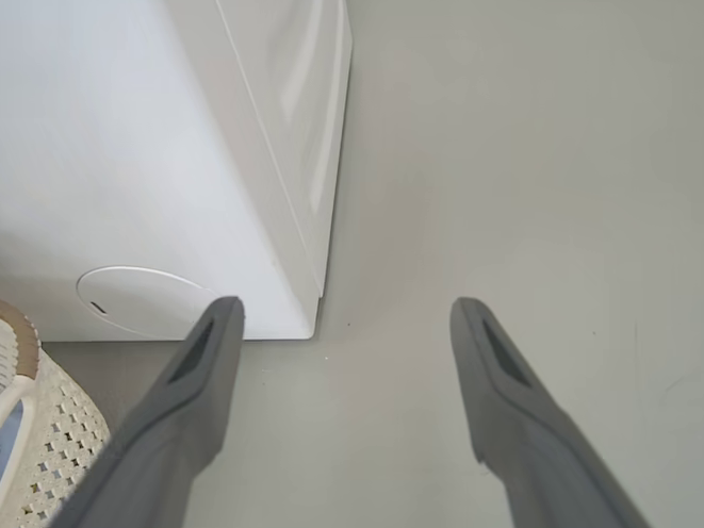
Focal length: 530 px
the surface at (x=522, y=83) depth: 0.542 meters.
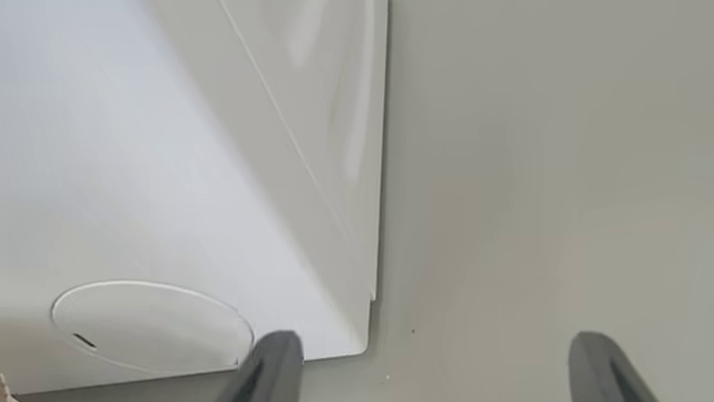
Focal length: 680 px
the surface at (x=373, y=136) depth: 0.476 meters.
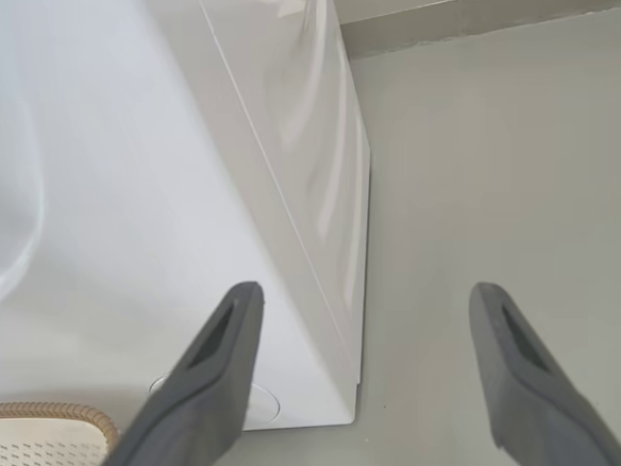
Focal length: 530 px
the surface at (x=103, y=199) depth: 0.281 meters.
